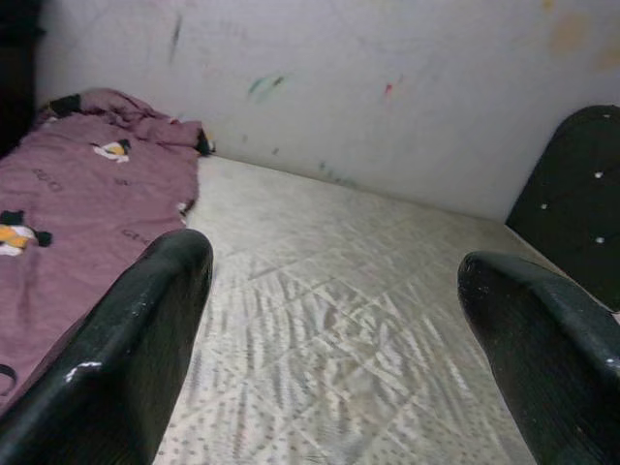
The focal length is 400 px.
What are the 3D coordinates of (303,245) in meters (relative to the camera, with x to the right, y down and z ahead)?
(-0.024, 0.036, 1.001)

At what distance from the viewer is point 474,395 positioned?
690 mm

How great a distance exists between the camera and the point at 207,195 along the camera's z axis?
1100 mm

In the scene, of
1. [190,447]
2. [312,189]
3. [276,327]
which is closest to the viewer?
[190,447]

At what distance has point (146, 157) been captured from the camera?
43.12 inches

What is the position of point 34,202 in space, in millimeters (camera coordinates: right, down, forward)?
(-561, -57, 791)

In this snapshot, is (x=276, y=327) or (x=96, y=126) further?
(x=96, y=126)

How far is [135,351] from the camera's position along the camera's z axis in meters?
0.06

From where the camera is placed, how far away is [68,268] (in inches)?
25.65

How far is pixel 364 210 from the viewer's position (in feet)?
4.43

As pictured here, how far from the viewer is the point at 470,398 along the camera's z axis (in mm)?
683

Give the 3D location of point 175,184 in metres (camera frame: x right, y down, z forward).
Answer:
(-0.356, -0.121, 1.023)

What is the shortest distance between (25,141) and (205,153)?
50.1 centimetres

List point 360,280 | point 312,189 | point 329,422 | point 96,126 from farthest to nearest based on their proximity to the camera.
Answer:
1. point 312,189
2. point 96,126
3. point 360,280
4. point 329,422

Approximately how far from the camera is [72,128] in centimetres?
110.4

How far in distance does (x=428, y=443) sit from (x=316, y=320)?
0.28 meters

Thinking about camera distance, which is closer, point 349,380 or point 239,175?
point 349,380

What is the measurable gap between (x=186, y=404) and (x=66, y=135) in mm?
891

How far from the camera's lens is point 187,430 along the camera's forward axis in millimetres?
487

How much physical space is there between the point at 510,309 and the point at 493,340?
11 millimetres

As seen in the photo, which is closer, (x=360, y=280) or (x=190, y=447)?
(x=190, y=447)

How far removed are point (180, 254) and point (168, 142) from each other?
1.25 m

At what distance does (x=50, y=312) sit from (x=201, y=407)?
10.12 inches
